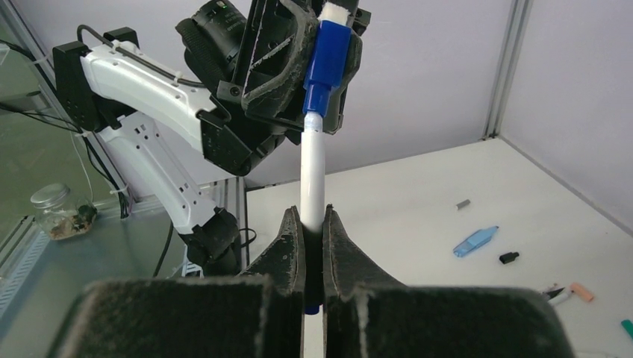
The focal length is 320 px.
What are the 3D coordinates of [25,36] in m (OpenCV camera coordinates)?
(-0.535, -0.259, 0.581)

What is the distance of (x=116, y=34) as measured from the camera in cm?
38.9

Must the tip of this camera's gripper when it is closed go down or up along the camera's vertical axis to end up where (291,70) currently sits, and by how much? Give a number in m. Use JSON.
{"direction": "up", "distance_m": 0.064}

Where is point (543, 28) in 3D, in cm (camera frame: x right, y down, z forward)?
(49.3, -33.1, 69.9)

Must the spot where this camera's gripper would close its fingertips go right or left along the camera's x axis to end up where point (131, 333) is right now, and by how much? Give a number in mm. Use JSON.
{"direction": "left", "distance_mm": 17}

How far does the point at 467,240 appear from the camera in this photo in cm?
60.8

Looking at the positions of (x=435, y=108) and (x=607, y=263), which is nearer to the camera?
(x=607, y=263)

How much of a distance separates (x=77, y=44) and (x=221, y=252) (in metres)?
0.345

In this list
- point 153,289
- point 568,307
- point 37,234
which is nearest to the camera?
point 153,289

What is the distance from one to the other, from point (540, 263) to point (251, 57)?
609mm

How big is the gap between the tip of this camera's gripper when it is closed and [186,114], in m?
0.243

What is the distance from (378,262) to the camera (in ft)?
1.979

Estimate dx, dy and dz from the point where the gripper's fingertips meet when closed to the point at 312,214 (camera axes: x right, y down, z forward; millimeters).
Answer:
(-1, -4, -31)

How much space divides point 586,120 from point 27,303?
1164mm

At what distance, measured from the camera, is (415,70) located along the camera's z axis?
2.596ft

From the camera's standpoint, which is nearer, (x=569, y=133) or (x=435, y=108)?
(x=569, y=133)

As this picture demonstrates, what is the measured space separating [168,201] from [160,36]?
0.364 metres

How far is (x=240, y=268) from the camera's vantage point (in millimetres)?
622

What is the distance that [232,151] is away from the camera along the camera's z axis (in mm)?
318

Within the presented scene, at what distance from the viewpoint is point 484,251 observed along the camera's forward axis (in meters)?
0.594

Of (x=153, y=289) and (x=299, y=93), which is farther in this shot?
(x=299, y=93)

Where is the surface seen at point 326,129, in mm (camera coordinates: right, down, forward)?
(4, -27, 176)

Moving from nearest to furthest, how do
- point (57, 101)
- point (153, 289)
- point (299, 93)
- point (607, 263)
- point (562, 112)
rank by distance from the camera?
point (153, 289), point (299, 93), point (607, 263), point (57, 101), point (562, 112)

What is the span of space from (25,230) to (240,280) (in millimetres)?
1048

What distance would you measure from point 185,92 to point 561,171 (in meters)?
0.805

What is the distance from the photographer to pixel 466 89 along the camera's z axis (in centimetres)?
84.9

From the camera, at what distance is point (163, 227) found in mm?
743
